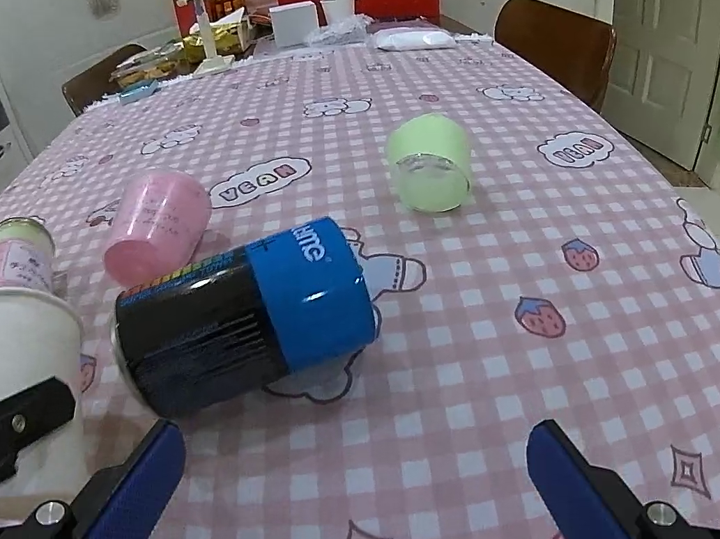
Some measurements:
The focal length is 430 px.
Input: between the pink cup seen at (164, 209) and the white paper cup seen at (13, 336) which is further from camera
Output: pink cup
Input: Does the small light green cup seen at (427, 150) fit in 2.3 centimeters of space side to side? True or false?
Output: False
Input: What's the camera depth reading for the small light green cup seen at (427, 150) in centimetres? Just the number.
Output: 26.4
